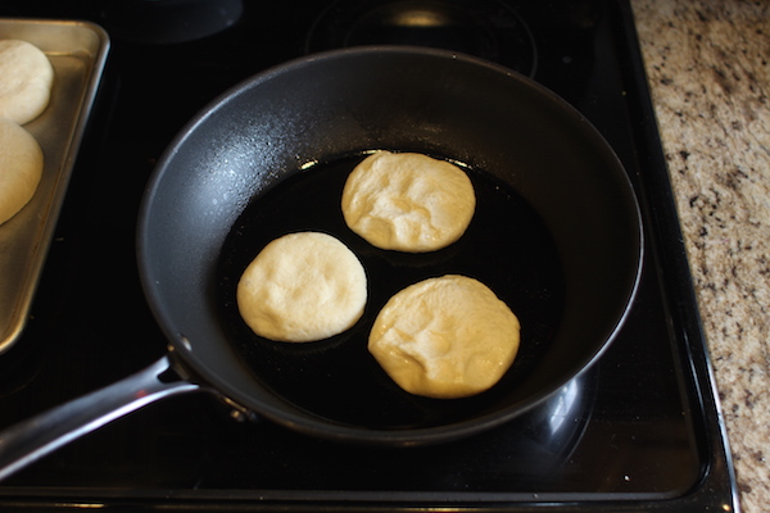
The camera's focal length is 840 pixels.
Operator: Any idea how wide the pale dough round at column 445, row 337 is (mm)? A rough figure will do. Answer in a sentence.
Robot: That'd be about 101mm.
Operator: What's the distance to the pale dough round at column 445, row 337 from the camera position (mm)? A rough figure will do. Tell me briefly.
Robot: 568mm from the camera.
